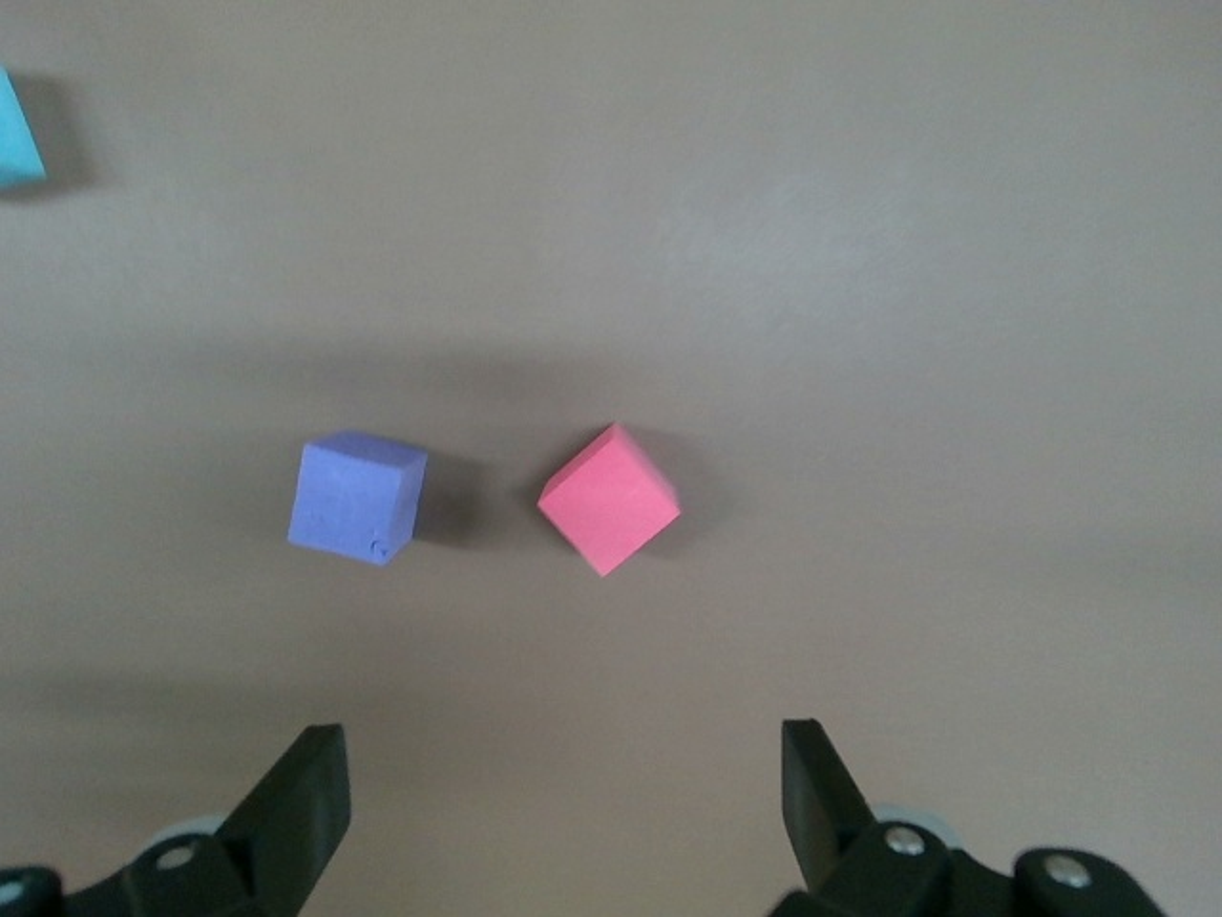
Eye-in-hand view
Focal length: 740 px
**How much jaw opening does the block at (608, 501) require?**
66 mm, roughly.

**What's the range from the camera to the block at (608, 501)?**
It's 427 mm away.

